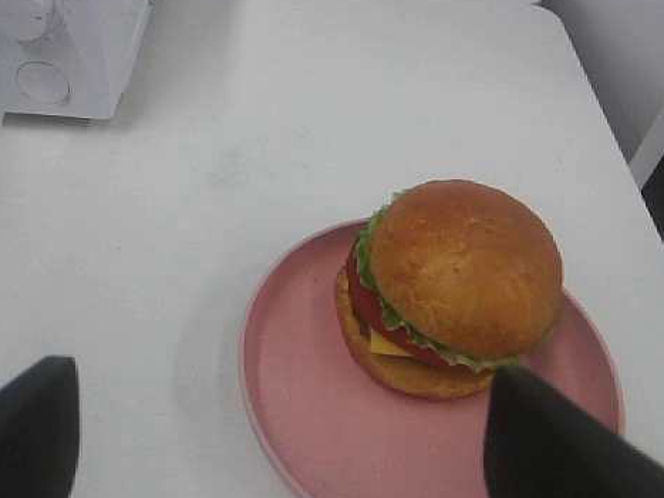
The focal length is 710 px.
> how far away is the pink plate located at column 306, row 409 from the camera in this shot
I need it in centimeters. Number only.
36.8
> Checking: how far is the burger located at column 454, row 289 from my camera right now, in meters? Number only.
0.330
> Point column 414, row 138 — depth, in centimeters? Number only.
53.4
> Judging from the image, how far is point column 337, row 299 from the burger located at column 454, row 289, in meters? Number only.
0.079
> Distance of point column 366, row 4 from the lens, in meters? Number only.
0.653
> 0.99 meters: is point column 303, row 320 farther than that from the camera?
Nope
